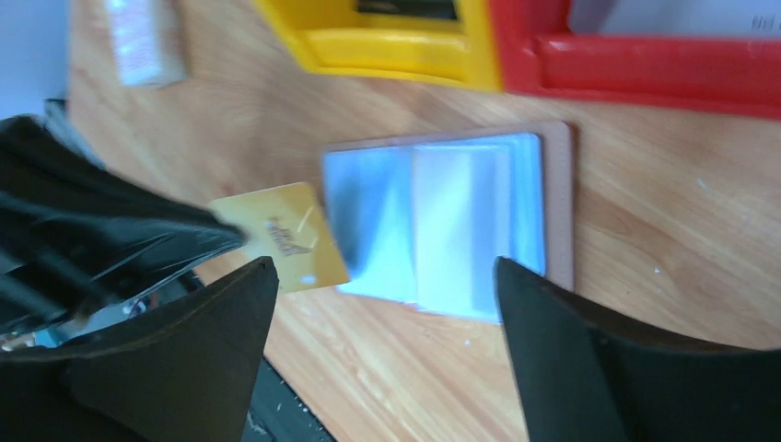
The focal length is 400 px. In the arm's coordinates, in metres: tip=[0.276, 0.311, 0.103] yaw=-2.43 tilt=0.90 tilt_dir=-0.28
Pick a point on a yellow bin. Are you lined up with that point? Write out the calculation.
Yellow bin: pixel (343, 41)
Spot straight below the gripper: (459, 232)
Offset right in the picture ~ -0.046 m
Offset up in the picture ~ 0.095 m
Picture right, in the arm's axes = (cos(yaw), sin(yaw)) = (cos(-2.43), sin(-2.43)) = (-0.757, -0.653)
Picture up, in the arm's axes = (-sin(yaw), cos(yaw)) = (0.653, -0.757)
Move = offset right * picture right + offset up * picture up = -0.046 * (-0.757, -0.653) + 0.095 * (0.653, -0.757) = (0.097, -0.042) m
Target = tip + move = (0.276, 0.311) + (0.097, -0.042) = (0.373, 0.269) m
Length of the move = sqrt(0.097**2 + (-0.042)**2) = 0.106 m
Lined up (within 0.02 m)? 0.106 >= 0.02, so no
